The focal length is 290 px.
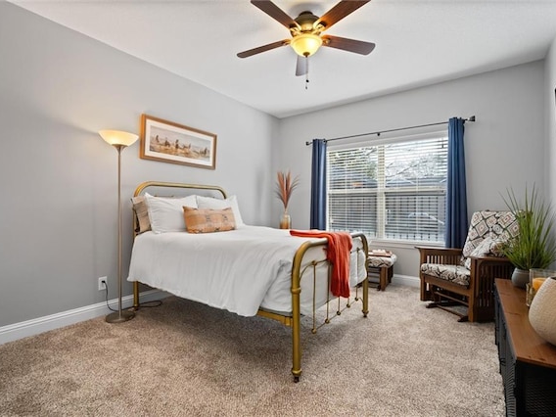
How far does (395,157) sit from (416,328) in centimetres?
248

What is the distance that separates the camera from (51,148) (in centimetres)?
249

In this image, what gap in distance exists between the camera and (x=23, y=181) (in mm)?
2322

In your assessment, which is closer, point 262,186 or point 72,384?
point 72,384

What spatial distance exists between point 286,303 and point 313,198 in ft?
10.0

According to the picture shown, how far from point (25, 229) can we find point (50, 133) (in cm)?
85

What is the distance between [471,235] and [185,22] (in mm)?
3618

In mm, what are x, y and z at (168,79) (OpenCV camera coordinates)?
(-1321, -1553, 3444)

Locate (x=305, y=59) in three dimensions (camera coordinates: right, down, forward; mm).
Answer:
(250, -1357, 2634)

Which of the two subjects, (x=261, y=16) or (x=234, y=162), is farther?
(x=234, y=162)

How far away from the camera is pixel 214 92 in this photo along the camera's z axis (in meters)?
4.03

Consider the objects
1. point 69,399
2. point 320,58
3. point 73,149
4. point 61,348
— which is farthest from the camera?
point 320,58

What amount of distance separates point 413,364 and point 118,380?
1904 millimetres

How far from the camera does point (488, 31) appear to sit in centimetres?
269

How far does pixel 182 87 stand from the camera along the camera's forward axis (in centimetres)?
360

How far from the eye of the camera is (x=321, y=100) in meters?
4.40

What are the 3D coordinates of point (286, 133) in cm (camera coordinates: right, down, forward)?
(14, -135, 520)

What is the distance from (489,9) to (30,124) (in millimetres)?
3901

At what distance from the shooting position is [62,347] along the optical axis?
2134mm

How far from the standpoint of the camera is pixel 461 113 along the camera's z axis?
12.0ft

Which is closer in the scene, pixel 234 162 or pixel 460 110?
pixel 460 110

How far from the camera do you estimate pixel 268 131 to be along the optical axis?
5.08 metres

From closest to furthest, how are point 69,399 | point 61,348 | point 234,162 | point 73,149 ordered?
1. point 69,399
2. point 61,348
3. point 73,149
4. point 234,162
